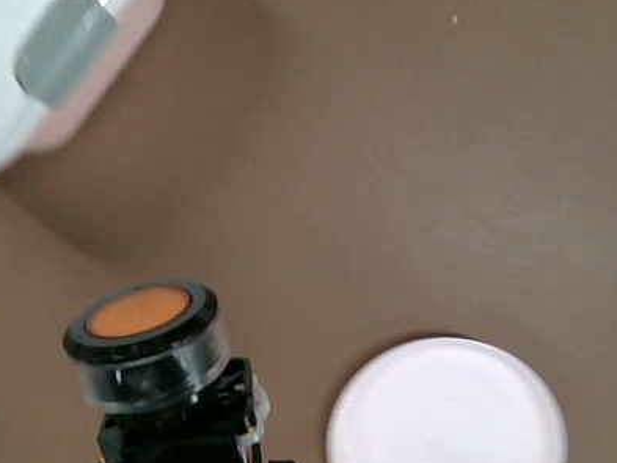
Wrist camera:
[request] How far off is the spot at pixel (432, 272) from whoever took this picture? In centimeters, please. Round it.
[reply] 51 centimetres
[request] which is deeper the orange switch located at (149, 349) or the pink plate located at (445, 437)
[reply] The pink plate
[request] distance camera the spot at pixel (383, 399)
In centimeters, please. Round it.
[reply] 51 centimetres
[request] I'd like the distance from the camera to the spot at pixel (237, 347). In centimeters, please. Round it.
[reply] 51 centimetres
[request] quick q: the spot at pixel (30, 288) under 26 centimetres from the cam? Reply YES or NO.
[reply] NO
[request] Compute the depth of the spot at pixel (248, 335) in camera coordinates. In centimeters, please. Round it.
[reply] 51 centimetres
